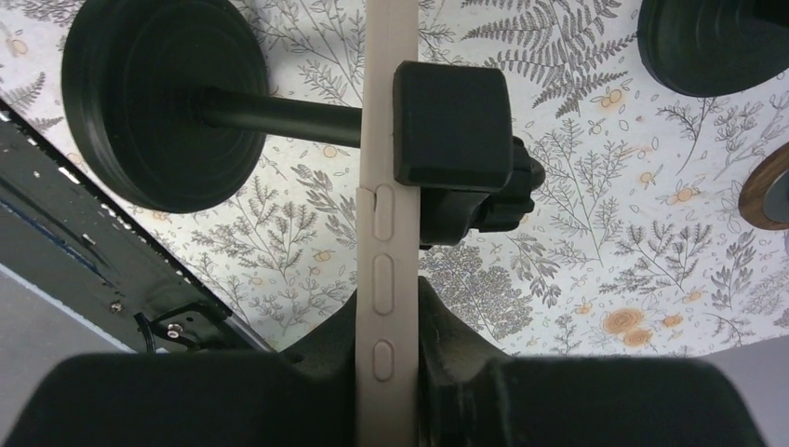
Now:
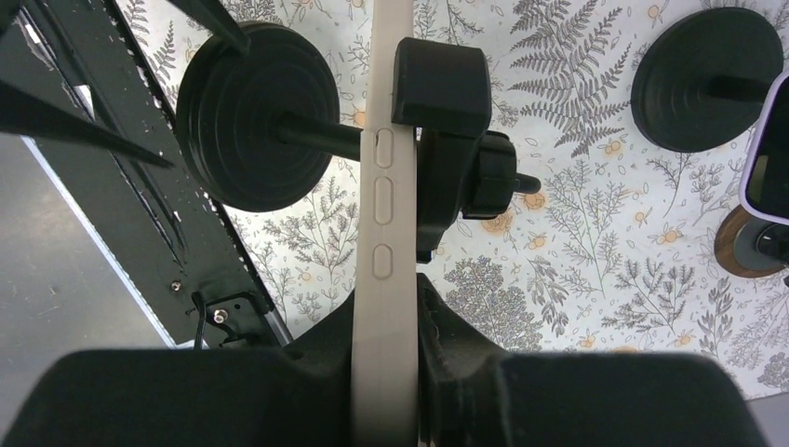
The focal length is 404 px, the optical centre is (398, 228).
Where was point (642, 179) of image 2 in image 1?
[650, 133]
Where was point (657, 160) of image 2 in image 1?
[671, 108]
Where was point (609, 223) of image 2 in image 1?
[608, 188]
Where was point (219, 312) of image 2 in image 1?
[172, 326]
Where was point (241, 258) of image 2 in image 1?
[178, 271]
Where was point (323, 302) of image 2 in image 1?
[283, 302]
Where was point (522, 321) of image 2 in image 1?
[508, 298]
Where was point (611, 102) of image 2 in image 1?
[609, 39]
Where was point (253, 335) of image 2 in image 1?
[217, 342]
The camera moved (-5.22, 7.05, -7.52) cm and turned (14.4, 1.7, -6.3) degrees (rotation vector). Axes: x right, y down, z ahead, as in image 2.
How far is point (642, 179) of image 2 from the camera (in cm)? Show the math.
Match in image 1: (650, 133)
Lens distortion: small
Corrected for the turn = (650, 133) rotated by (-14.4, -1.7, 6.3) degrees = (632, 263)
Parallax in y = 263 − 179 = 84 px
Pixels from centre = 263 − 228 = 35 px
Depth = (focal length × move down − pixels from centre × move ahead) ÷ parallax = (404 × 7.05 − 35 × (-7.52)) ÷ 84 = (2848.2 − (-263.2)) ÷ 84 = 3111.4 ÷ 84 = 37.0 cm
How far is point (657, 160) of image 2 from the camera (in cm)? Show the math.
Match in image 1: (671, 108)
Lens distortion: small
Corrected for the turn = (671, 108) rotated by (-14.4, -1.7, 6.3) degrees = (651, 242)
Parallax in y = 242 − 160 = 82 px
Pixels from centre = 242 − 228 = 14 px
Depth = (focal length × move down − pixels from centre × move ahead) ÷ parallax = (404 × 7.05 − 14 × (-7.52)) ÷ 82 = (2848.2 − (-105.28)) ÷ 82 = 2953.48 ÷ 82 = 36.0 cm
